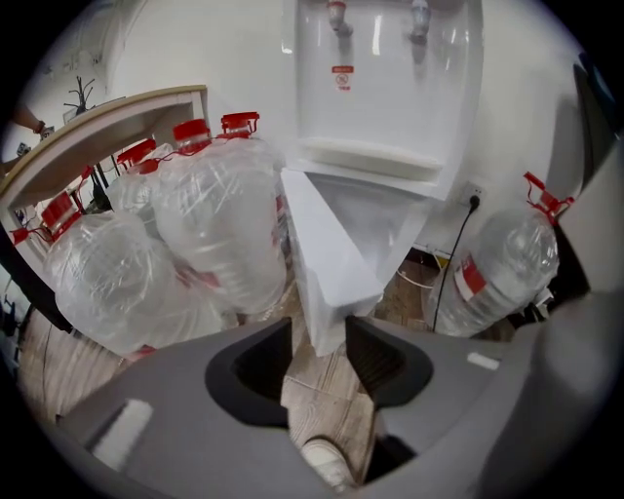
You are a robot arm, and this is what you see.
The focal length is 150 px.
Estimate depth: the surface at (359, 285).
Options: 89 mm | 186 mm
89 mm
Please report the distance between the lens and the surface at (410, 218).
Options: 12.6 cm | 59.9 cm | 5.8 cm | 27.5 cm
27.5 cm
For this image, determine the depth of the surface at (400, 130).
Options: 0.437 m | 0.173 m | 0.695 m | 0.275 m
0.173 m
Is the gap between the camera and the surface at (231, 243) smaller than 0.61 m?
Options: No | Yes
Yes
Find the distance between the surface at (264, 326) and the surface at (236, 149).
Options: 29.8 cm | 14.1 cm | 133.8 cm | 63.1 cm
29.8 cm
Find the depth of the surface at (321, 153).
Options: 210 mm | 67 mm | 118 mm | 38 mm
210 mm
